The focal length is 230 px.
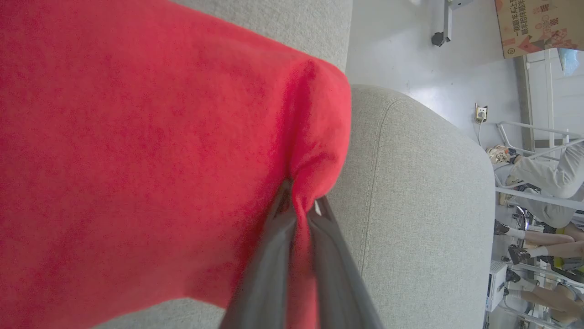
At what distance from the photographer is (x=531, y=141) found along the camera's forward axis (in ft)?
6.980

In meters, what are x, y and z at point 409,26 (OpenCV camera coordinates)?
(0.557, -0.643, 1.047)

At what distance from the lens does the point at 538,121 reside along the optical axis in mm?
2102

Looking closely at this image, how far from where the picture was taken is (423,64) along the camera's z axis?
112.6 cm

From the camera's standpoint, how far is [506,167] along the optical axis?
69.07 inches

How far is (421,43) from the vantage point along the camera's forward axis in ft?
3.617

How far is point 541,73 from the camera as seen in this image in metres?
2.040

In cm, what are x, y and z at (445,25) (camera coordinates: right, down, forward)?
(80.4, -72.1, 115.1)

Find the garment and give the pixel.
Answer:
(137, 137)

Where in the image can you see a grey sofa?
(410, 183)

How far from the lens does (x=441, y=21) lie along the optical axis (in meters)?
1.177

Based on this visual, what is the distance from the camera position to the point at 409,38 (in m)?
1.048
